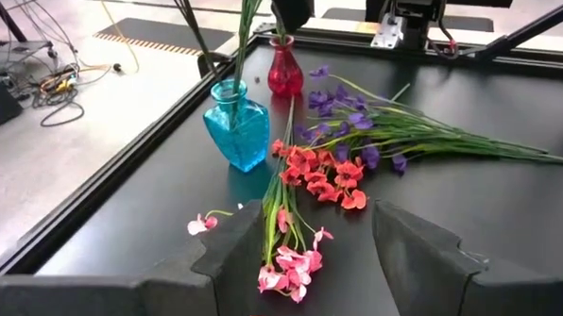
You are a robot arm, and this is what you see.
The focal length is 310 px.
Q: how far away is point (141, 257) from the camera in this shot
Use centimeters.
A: 38 cm
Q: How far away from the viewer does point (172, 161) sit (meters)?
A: 0.50 m
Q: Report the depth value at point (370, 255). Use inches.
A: 14 in
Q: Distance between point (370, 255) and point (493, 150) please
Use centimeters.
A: 25 cm
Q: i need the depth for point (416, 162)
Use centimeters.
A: 44 cm
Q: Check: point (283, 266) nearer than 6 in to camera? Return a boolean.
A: False
